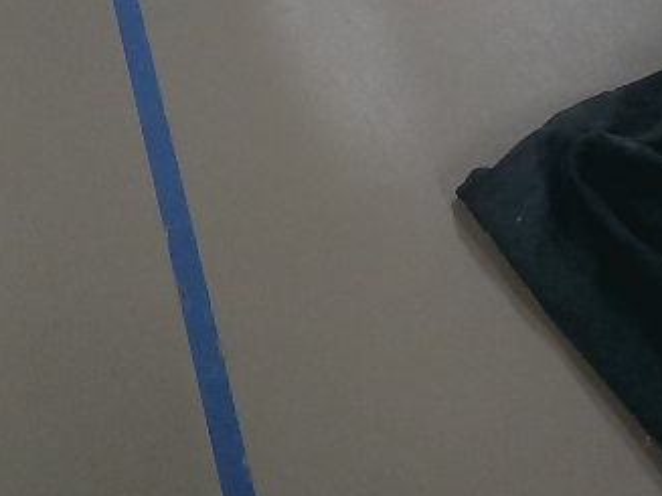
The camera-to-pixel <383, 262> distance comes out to 34.5cm.
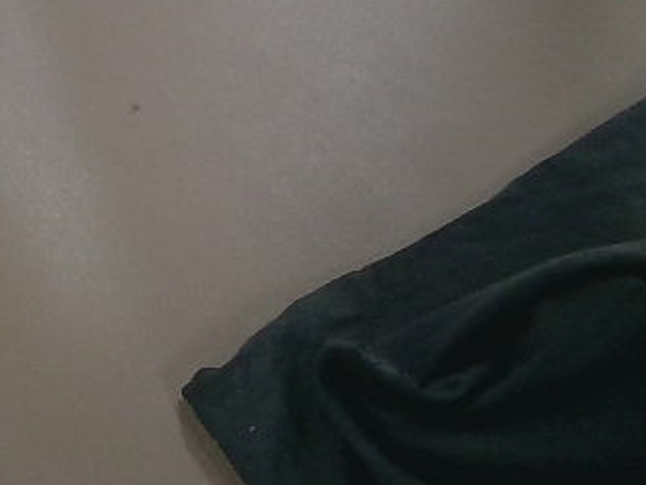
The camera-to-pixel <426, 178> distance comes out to 36.3cm.
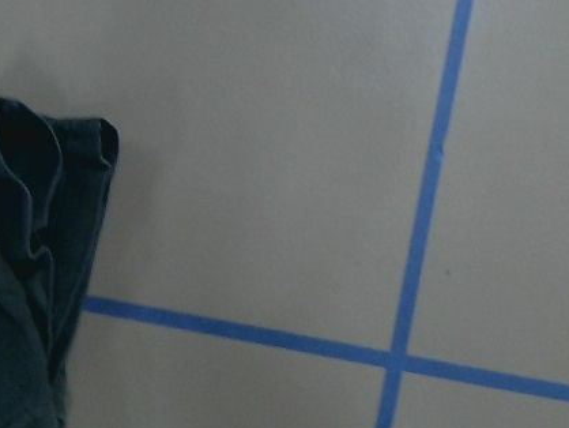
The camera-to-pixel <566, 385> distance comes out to 37.0cm.
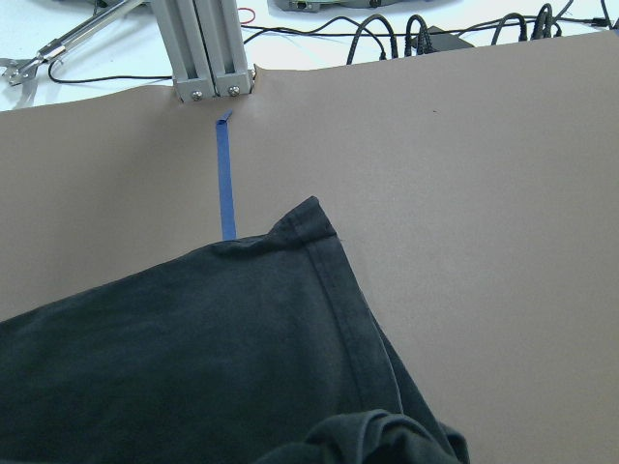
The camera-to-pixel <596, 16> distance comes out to 64.6cm.
